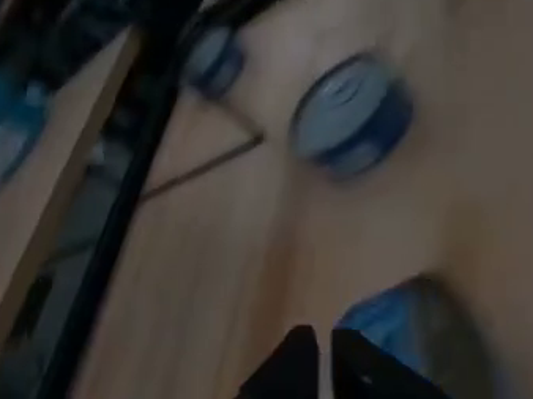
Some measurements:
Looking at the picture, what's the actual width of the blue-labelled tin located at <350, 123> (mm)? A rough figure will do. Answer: 77
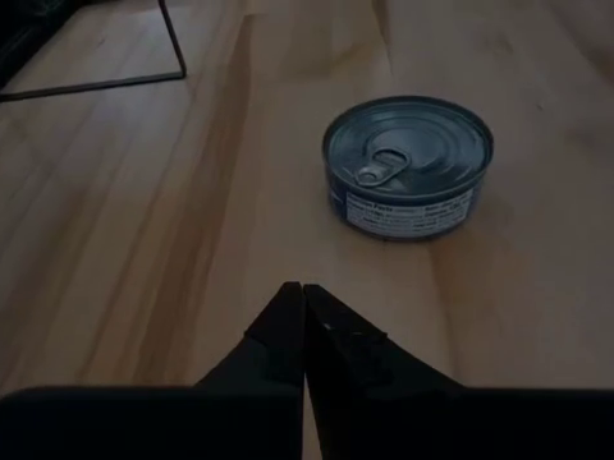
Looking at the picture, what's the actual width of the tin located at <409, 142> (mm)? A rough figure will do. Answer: 75
